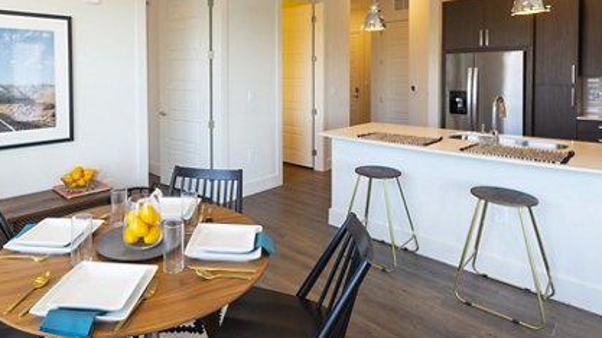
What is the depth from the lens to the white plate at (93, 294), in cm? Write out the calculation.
Opposite edges: (29, 313), (157, 266)
Actual size across the line of sight ≈ 40.8 cm
Size in the image = √((157 - 29)² + (313 - 266)²) = 136 px
Focal length ≈ 500 px
Distance = focal length · actual size / size in the image = 500 · 40.8 / 136 = 150.0 cm
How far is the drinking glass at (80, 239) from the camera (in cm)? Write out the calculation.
Opposite edges: (82, 213), (81, 262)
Actual size across the line of sight ≈ 17.6 cm
Size in the image = √((82 - 81)² + (262 - 213)²) = 49 px
Distance = focal length · actual size / size in the image = 500 · 17.6 / 49 = 179.6 cm
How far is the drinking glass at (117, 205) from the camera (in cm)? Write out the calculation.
Opposite edges: (119, 188), (118, 227)
Actual size across the line of sight ≈ 16.8 cm
Size in the image = √((119 - 118)² + (227 - 188)²) = 39 px
Distance = focal length · actual size / size in the image = 500 · 16.8 / 39 = 215.4 cm
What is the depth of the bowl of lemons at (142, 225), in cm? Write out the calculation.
Opposite edges: (144, 199), (144, 246)
Actual size across the line of sight ≈ 17.2 cm
Size in the image = 246 - 199 = 47 px
Distance = focal length · actual size / size in the image = 500 · 17.2 / 47 = 183.0 cm
